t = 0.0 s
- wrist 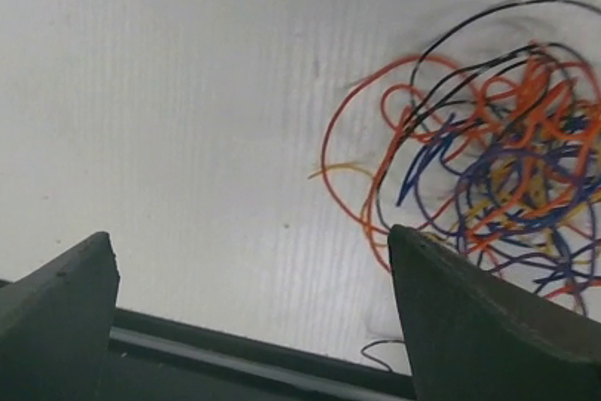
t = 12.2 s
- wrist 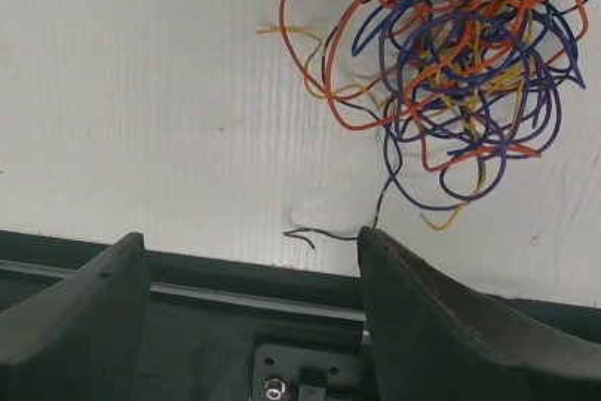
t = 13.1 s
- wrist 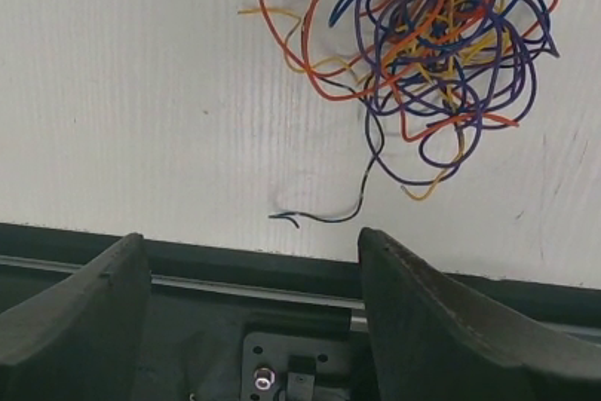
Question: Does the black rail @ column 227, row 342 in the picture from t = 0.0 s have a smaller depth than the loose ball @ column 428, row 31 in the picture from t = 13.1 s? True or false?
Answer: false

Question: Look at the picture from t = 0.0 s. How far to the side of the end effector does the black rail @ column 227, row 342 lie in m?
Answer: 0.017 m to the left

